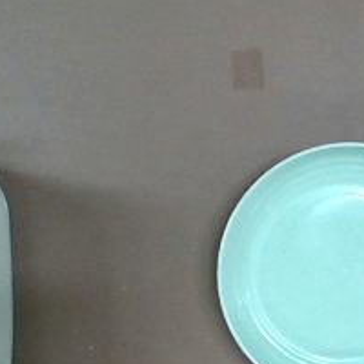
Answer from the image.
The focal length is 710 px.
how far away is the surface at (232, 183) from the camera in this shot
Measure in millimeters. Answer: roughly 556 mm
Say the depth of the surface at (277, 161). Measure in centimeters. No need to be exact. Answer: roughly 55 cm
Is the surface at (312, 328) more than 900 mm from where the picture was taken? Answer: no
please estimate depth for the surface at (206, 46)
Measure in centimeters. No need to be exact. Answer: roughly 56 cm
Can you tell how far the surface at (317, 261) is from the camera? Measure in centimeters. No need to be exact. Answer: roughly 54 cm
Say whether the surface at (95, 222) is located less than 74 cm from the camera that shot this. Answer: yes
